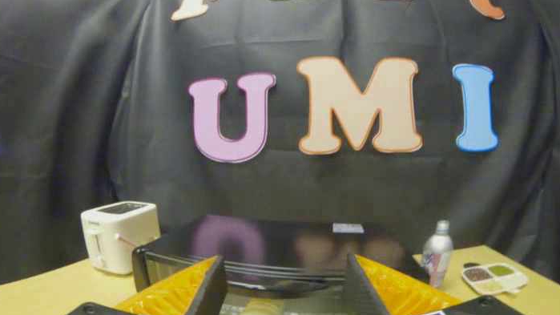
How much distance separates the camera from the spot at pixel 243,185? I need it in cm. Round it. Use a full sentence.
From the viewpoint of this photo, the spot at pixel 243,185 is 76 cm away.
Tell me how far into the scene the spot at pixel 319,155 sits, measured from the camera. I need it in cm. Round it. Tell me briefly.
The depth of the spot at pixel 319,155 is 71 cm.
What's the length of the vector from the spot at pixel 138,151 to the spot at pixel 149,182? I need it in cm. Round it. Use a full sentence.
The real-world distance between the spot at pixel 138,151 and the spot at pixel 149,182 is approximately 13 cm.
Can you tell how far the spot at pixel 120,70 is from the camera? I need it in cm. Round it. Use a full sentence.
The range from the camera to the spot at pixel 120,70 is 83 cm.
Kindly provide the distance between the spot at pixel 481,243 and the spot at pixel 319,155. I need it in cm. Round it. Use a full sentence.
The spot at pixel 481,243 and the spot at pixel 319,155 are 62 cm apart.
